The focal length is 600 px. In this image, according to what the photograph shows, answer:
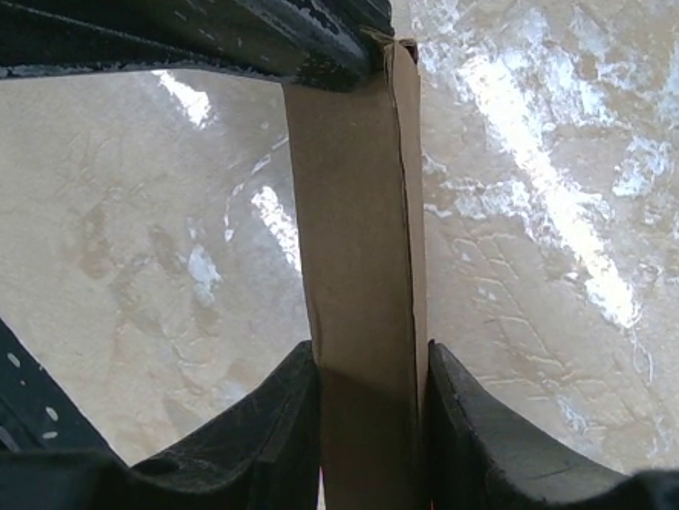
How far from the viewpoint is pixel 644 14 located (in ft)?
0.587

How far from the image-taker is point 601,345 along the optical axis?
0.201 metres

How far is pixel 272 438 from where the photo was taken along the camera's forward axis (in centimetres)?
8.5

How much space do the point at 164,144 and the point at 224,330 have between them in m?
0.066

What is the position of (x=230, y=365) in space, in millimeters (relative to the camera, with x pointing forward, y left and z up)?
(217, 39, -40)

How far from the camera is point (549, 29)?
0.183 meters

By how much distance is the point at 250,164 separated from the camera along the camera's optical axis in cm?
20.2

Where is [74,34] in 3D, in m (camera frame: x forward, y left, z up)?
(0.092, 0.039, 0.032)

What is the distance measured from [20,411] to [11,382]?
12 mm

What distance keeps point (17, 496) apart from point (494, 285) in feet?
0.596

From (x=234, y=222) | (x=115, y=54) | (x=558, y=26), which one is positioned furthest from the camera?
(x=234, y=222)

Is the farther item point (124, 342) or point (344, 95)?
point (124, 342)

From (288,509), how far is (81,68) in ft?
0.236

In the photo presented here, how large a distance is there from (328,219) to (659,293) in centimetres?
13.6

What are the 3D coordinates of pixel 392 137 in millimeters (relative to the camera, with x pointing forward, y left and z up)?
(109, -10, 21)

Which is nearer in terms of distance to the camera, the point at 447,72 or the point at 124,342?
the point at 447,72

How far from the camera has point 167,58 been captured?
3.82 inches

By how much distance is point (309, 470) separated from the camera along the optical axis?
10.0 cm

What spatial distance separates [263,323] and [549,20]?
135 mm

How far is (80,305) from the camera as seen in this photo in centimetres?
21.8

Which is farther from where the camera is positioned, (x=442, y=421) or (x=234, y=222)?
(x=234, y=222)

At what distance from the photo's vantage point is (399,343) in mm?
119

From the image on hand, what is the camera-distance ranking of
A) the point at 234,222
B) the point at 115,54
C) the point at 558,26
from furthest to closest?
the point at 234,222, the point at 558,26, the point at 115,54
